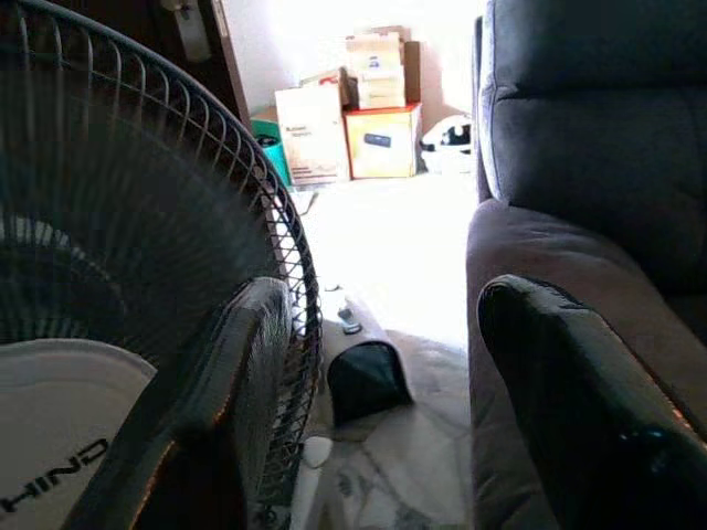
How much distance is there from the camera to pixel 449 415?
1.06 meters

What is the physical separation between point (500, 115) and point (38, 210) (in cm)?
71.3

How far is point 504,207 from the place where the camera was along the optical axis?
784 mm

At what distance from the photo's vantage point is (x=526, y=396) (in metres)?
0.08

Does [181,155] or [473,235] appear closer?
[181,155]

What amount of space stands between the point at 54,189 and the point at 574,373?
24.3cm

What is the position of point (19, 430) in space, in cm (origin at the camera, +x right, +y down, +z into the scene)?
(-11.0, 5.4, 14.5)

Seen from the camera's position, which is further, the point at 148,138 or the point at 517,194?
the point at 517,194

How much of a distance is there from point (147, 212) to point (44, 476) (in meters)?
0.14

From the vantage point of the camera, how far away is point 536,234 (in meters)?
0.68

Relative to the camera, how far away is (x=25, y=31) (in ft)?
0.59

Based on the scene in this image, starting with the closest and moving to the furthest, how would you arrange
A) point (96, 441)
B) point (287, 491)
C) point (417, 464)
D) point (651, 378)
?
1. point (651, 378)
2. point (96, 441)
3. point (287, 491)
4. point (417, 464)

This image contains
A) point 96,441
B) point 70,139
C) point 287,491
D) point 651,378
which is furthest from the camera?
point 287,491

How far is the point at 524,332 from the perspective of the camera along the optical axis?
0.276 ft

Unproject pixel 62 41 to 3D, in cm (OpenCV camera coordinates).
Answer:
(-12.6, -9.6, 19.0)

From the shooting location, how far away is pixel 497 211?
78.0 centimetres

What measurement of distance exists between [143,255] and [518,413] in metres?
0.23

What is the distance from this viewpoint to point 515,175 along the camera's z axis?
0.76 metres

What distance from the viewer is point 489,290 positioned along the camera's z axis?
0.344ft

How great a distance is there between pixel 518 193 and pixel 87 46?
27.21 inches

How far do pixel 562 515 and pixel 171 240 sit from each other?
0.25 metres

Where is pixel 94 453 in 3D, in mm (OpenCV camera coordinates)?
(-95, 69, 161)

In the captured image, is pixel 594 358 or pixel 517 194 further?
pixel 517 194
